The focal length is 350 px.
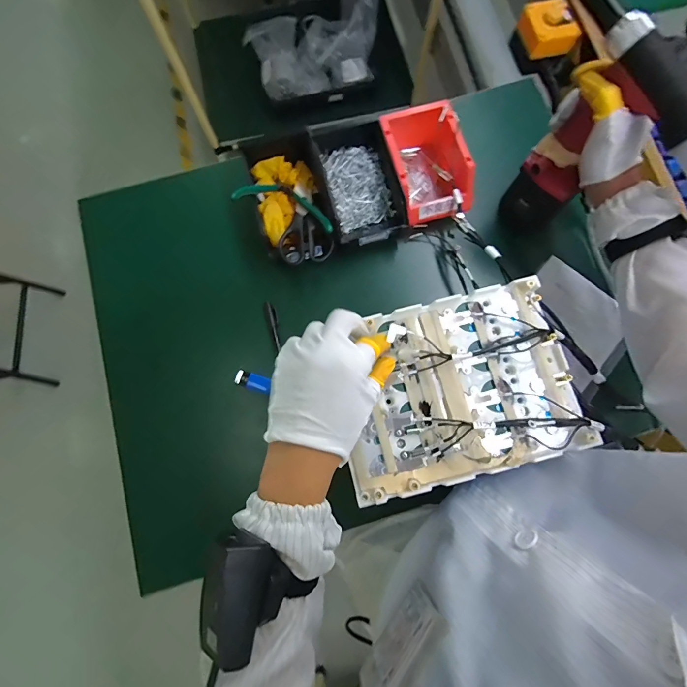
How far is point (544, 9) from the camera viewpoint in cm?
59.9

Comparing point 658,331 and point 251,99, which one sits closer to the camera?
point 658,331

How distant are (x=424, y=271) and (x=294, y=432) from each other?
384mm

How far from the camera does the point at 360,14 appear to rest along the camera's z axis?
1232 millimetres

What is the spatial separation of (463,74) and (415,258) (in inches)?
37.32

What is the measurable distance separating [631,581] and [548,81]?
780mm

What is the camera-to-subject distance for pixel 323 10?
1788mm

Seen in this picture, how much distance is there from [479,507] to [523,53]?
0.789 meters

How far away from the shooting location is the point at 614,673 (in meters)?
0.190

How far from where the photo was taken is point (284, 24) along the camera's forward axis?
4.108ft

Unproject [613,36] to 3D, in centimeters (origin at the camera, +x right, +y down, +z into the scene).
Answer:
(26.3, -29.9, 33.9)

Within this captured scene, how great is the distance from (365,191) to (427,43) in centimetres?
114.5

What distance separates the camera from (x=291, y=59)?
130.9 cm

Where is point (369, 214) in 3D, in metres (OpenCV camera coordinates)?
(0.041, -0.200, 0.541)

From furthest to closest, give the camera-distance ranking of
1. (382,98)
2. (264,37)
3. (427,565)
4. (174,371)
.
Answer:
(382,98), (264,37), (174,371), (427,565)

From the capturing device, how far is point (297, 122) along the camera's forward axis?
55.86 inches

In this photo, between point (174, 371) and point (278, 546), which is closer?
point (278, 546)

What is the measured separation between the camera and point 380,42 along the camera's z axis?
1.390 m

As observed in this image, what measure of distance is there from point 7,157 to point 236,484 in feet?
6.533

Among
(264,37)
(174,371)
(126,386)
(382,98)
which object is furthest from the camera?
(382,98)

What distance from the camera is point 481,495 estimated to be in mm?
356

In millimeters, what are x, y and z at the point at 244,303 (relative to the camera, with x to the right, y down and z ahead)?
(-191, -77, 673)
